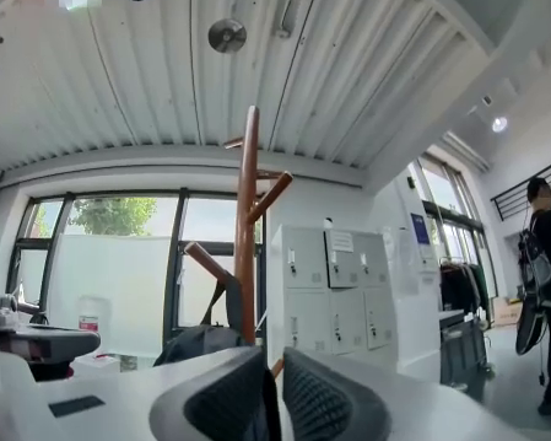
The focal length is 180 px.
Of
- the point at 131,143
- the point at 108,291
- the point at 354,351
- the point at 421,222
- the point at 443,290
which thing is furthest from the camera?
the point at 421,222

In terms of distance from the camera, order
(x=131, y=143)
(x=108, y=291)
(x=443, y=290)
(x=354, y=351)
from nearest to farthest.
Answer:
(x=354, y=351), (x=108, y=291), (x=131, y=143), (x=443, y=290)

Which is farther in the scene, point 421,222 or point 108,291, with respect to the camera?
point 421,222

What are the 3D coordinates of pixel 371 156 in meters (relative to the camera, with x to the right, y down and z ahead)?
(1.157, -0.814, 2.125)

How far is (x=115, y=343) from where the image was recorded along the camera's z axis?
1.192 metres

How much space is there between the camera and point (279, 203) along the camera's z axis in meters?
1.917

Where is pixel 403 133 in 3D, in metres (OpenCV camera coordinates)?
(1.291, -0.947, 1.655)

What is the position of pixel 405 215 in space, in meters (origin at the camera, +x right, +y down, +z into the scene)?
(1.868, -0.131, 2.371)

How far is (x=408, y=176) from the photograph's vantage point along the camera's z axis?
110.76 inches

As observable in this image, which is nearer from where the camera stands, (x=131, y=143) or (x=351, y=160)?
(x=131, y=143)

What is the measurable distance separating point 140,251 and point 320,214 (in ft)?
6.357

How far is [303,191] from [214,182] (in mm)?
983

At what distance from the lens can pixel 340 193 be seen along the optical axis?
2.195 metres

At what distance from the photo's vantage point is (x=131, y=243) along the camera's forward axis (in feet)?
5.434

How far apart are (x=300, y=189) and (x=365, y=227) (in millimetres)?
887

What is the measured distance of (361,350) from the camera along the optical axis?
1011mm

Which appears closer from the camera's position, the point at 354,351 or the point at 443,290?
the point at 354,351

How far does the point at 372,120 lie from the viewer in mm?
1689

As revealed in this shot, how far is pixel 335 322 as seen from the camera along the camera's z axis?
1.066 metres

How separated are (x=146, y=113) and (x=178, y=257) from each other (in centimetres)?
143.0

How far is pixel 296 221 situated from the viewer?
1870mm

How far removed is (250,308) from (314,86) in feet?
5.805

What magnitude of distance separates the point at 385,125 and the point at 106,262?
126.97 inches
